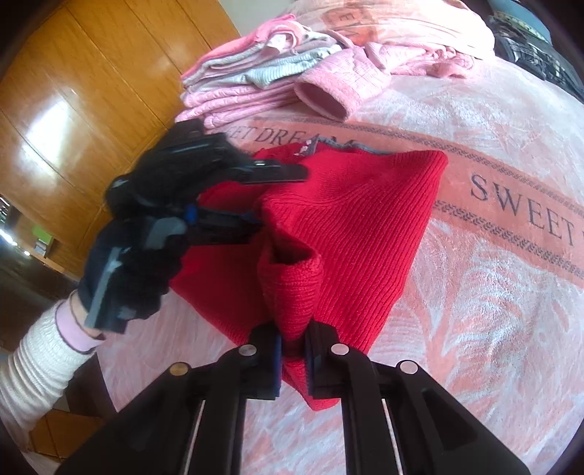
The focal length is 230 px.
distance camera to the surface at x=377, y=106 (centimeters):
32.5
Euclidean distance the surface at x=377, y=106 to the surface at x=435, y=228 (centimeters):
27.3
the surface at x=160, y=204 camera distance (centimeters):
15.5
